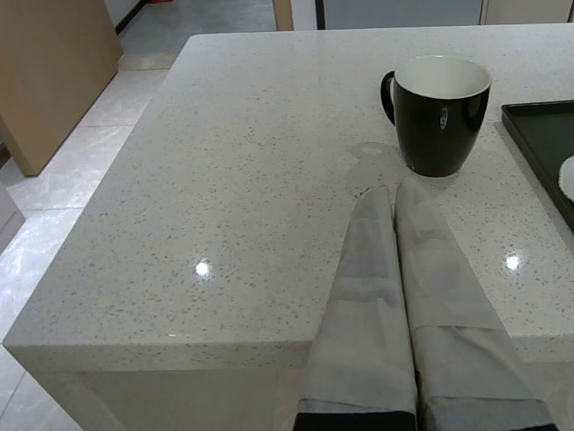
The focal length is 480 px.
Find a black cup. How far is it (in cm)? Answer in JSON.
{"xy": [434, 109], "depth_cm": 42.2}
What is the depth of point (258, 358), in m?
0.358
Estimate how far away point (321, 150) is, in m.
0.529
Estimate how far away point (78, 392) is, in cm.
40.2
